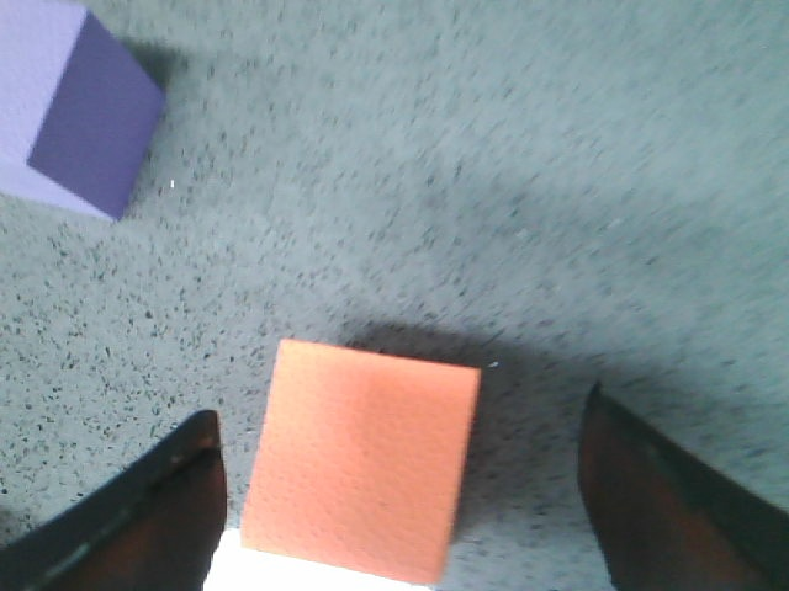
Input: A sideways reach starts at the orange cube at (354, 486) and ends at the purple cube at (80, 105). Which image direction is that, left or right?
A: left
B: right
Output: A: left
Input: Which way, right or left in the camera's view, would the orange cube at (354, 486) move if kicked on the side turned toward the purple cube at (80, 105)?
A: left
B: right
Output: B: right
